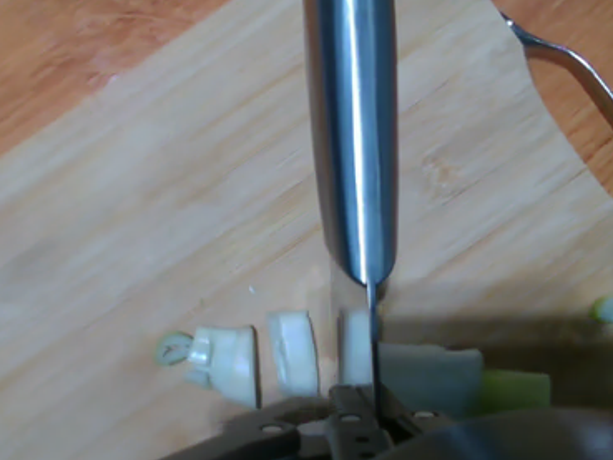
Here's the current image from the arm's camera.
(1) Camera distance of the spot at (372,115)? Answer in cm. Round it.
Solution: About 16 cm from the camera.
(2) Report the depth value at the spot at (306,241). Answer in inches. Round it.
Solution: Around 11 in.
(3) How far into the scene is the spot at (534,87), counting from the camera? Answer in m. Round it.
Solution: Approximately 0.30 m.
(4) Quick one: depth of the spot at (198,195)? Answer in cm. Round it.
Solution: Somewhere near 29 cm.
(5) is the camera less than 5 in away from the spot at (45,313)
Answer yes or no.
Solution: No
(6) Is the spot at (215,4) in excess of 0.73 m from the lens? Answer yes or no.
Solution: No
